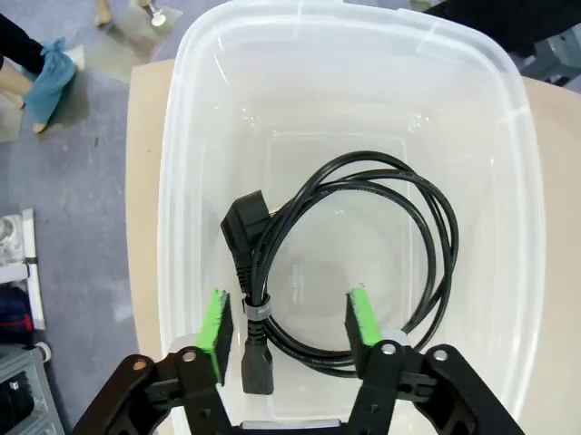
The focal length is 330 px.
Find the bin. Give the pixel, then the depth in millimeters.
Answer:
(508, 181), 174 millimeters

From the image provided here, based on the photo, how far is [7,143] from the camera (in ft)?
3.598

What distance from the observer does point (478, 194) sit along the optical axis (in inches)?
8.20

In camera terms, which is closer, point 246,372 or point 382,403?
point 382,403

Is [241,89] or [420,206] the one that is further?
[420,206]

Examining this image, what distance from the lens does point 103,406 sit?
73mm

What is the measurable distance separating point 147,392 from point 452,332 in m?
0.236

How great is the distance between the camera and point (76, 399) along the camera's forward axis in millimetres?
1081

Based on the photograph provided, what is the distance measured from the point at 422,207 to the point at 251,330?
0.172 meters

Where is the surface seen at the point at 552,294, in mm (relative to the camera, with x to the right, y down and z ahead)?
(297, 80, 281)

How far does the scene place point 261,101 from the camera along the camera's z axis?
246 millimetres

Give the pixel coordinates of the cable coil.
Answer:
[243,227]

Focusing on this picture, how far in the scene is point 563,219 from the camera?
28.4cm

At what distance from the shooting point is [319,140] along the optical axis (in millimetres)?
264

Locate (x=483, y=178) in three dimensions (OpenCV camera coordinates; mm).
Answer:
(136, -32, 201)

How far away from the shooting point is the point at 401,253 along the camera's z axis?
0.876ft

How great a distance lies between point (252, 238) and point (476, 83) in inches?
7.24

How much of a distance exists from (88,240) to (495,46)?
1.326 metres

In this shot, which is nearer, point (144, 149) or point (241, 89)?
point (241, 89)
